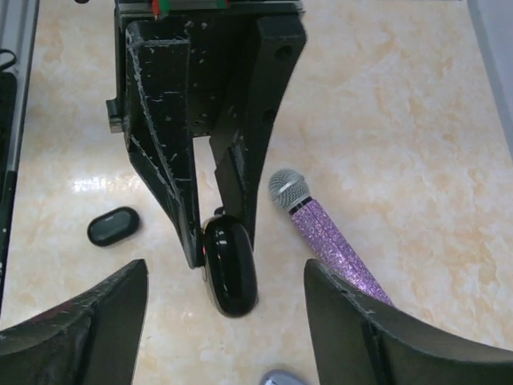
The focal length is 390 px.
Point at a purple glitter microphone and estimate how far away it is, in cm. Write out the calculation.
Location: (289, 190)
Edges: (316, 252), (341, 234)
Size in pixels = √((341 - 316)² + (252 - 234)²) = 31 px
Physical size ≈ 3.8 cm
Depth = focal length · physical size / size in pixels = 390 · 3.8 / 31 = 47.8 cm
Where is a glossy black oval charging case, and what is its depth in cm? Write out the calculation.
Location: (229, 259)
Edges: (224, 216), (234, 317)
Size in pixels = √((234 - 224)² + (317 - 216)²) = 101 px
Physical size ≈ 5.0 cm
Depth = focal length · physical size / size in pixels = 390 · 5.0 / 101 = 19.3 cm
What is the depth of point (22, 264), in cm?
47.6
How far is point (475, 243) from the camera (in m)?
0.52
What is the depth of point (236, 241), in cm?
18.8
